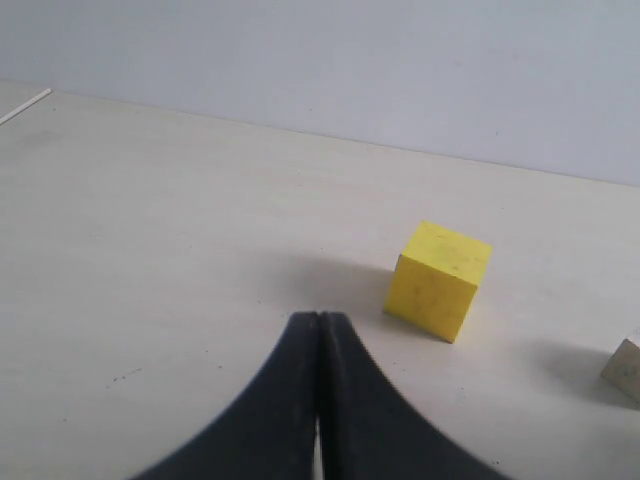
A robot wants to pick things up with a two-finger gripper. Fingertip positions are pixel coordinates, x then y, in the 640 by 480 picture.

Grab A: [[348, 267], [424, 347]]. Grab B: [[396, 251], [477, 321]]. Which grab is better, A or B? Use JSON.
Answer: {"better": "B", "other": "misses"}

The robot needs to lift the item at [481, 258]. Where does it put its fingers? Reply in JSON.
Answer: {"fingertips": [[390, 259], [487, 301]]}

